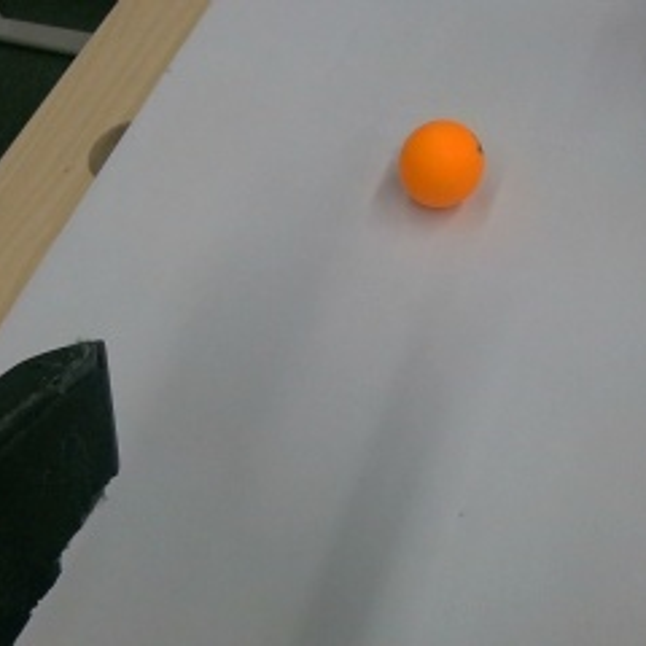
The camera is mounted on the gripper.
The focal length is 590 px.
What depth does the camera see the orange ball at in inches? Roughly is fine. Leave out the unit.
10
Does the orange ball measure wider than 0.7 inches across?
Yes.
